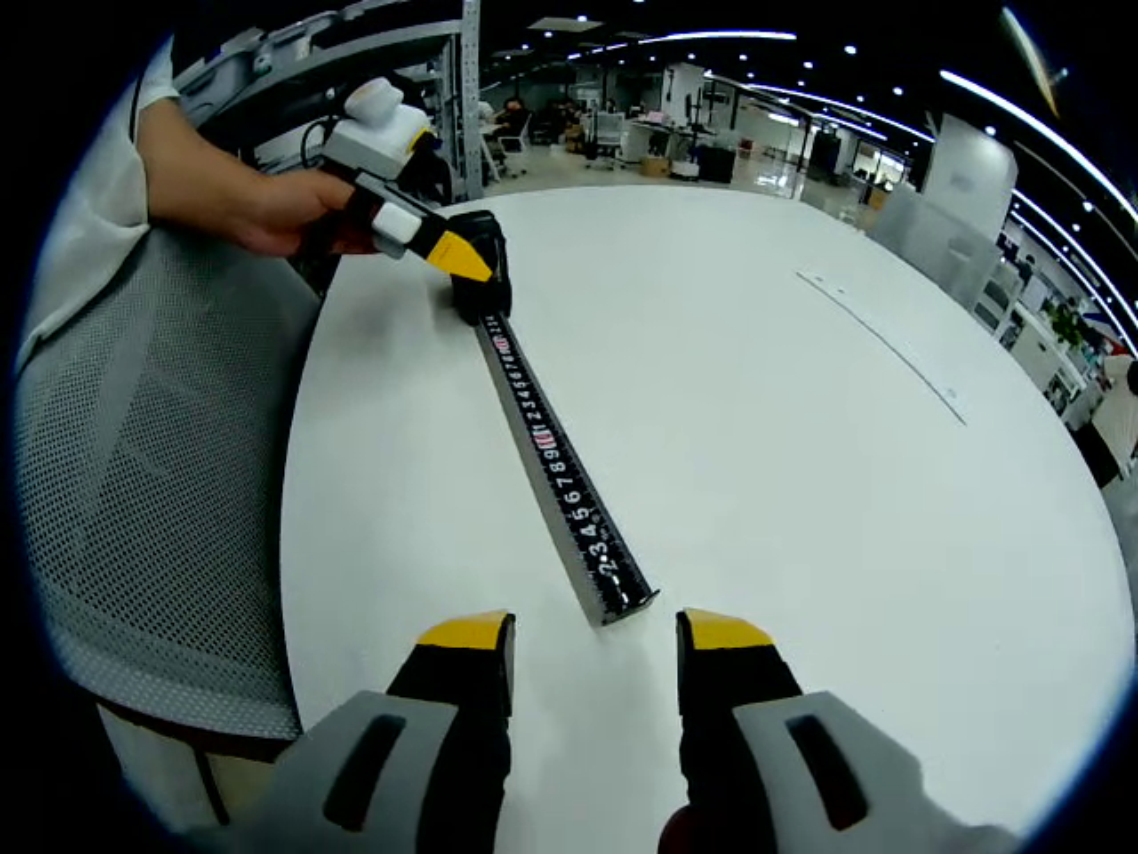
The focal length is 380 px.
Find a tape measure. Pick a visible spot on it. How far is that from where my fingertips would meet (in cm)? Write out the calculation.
Where the fingertips would meet: at (596, 610), depth ~ 12.5 cm
Tape measure: at (591, 543), depth ~ 16.4 cm
Forward = object depth - fingertip depth = 16.4 - 12.5 = 3.9 cm
Right of the fingertips ~ -0.1 cm
Down from the fingertips ~ -1.4 cm
Total distance = sqrt(forward**2 + right**2 + down**2) = sqrt(3.9**2 + (-0.1)**2 + (-1.4)**2) = 4.1 cm
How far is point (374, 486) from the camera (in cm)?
19.4
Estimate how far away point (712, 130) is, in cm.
393.1
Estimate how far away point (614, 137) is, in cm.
400.7
